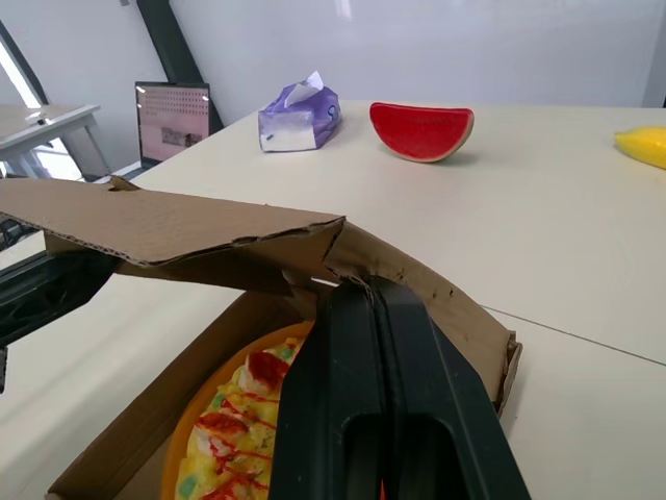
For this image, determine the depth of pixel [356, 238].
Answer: 0.089 meters.
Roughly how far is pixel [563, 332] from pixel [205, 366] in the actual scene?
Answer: 0.242 meters.
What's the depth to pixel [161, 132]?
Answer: 0.956 meters.
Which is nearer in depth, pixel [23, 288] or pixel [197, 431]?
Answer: Pixel [23, 288].
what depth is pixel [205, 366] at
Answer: 0.286 meters.
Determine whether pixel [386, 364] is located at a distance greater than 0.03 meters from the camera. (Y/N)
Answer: Y.
